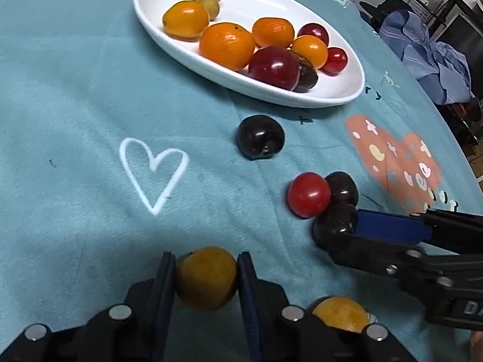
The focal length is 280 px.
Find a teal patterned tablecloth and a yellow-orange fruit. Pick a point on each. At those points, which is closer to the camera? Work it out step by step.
Teal patterned tablecloth: pixel (21, 126), depth ≈ 15.3 cm
Yellow-orange fruit: pixel (206, 279), depth ≈ 10.5 cm
Depths: 10.5 < 15.3
Answer: yellow-orange fruit
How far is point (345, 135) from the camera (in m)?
0.234
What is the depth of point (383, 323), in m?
0.154
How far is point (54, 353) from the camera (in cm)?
6.1
